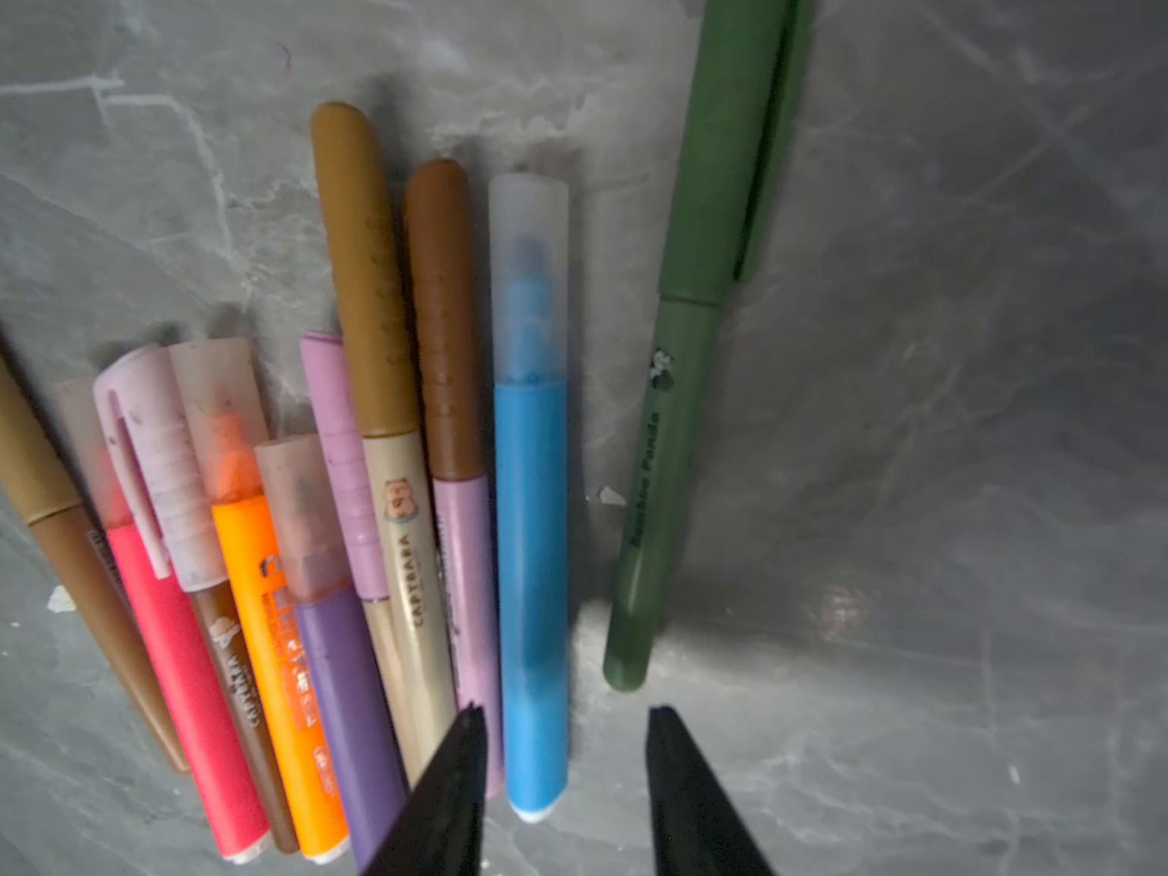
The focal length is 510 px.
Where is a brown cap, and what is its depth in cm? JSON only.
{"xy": [434, 214], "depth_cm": 9.8}
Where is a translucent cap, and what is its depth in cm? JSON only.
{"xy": [526, 198], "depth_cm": 9.6}
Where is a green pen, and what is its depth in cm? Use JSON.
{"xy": [754, 33], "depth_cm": 8.4}
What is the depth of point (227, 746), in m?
0.14
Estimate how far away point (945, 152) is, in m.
0.09
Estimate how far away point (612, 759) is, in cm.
12.9
